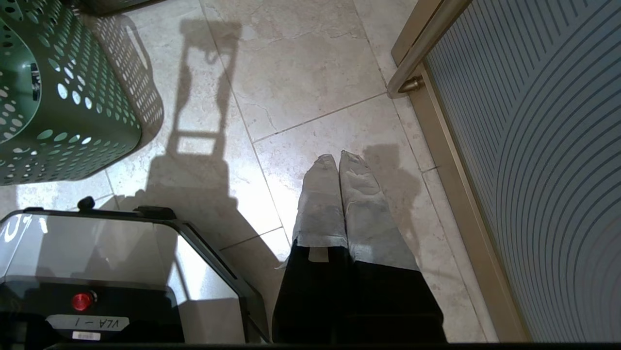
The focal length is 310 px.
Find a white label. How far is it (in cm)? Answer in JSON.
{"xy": [88, 322], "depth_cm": 42.9}
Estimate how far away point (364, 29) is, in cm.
68.0
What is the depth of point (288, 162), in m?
0.669
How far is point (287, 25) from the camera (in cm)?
68.1
